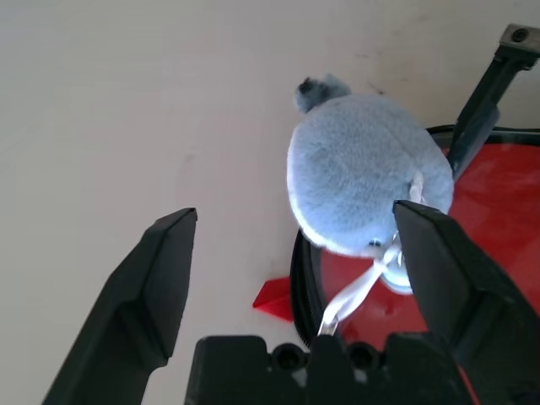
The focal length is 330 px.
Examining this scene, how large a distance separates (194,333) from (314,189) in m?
0.12

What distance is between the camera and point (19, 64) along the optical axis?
0.40m

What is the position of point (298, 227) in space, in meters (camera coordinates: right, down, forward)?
(0.019, 0.015, 0.227)

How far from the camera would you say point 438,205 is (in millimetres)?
153

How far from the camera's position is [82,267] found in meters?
0.24

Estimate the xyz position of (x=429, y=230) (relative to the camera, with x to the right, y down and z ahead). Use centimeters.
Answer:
(4.5, 0.7, 9.5)

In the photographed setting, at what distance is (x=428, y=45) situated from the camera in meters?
0.29

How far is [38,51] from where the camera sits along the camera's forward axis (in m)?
0.41

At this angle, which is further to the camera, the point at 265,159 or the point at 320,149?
the point at 265,159

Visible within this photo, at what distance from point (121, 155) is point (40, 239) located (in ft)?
0.30

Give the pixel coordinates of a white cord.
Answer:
(354, 291)

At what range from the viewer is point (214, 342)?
6.4cm

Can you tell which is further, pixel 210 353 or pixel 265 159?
pixel 265 159

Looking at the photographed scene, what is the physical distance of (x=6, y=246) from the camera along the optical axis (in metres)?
0.26

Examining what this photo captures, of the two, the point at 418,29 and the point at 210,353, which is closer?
the point at 210,353

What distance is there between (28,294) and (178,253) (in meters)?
0.21

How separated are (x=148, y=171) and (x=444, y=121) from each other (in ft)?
0.77

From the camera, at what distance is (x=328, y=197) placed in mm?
154
